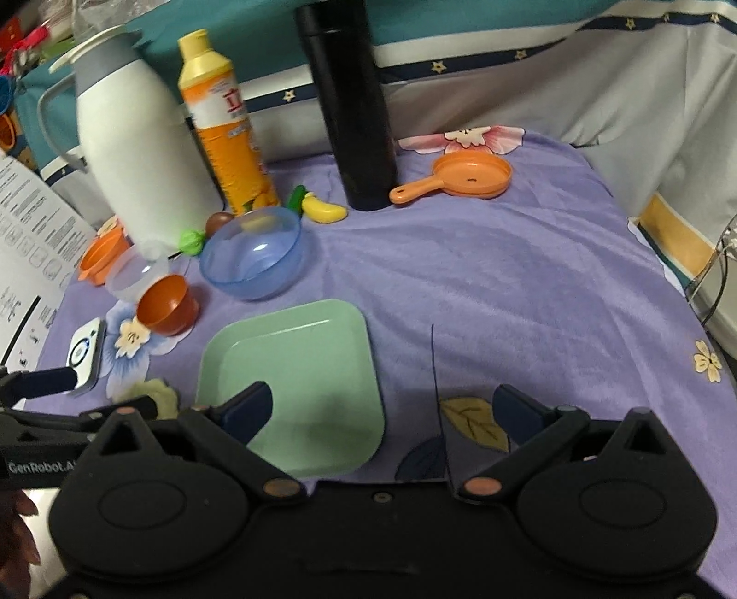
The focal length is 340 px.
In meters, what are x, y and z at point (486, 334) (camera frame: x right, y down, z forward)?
(0.076, 0.022, 0.237)

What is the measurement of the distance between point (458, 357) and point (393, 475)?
9.1cm

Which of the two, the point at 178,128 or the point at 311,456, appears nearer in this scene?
the point at 311,456

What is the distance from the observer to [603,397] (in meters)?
0.189

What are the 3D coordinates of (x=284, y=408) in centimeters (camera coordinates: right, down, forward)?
(-6.7, 7.3, 22.7)

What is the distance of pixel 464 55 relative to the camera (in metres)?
0.274

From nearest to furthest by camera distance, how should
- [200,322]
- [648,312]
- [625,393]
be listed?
[625,393] < [648,312] < [200,322]

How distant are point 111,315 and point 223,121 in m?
0.273

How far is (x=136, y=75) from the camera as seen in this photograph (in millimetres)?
239

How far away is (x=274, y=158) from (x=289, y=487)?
0.463 m

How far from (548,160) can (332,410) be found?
1.233 feet

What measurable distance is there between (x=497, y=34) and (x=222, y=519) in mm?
388

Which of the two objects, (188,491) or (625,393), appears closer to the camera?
(188,491)

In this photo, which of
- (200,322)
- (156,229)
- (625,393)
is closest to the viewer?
(625,393)

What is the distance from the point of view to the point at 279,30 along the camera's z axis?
0.261 meters

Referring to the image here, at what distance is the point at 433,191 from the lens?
34.8 cm

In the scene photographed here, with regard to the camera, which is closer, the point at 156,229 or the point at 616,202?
the point at 616,202

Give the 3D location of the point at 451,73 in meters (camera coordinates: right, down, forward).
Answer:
(0.074, -0.242, 0.297)

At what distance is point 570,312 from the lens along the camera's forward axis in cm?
23.6

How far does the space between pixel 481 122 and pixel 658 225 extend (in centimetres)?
27.2

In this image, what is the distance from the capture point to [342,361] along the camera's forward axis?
24.3cm

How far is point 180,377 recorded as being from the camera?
0.847 feet

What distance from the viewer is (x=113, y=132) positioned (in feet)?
0.816
